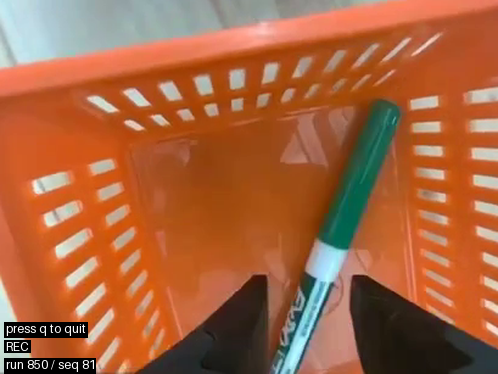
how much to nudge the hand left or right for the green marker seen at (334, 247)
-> right 0.9 cm
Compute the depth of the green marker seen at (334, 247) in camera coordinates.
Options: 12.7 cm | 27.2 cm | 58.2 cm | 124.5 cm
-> 12.7 cm
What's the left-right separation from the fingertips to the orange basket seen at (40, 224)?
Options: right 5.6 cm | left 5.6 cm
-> left 5.6 cm
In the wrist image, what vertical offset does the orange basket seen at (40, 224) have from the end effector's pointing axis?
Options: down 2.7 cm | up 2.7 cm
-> up 2.7 cm
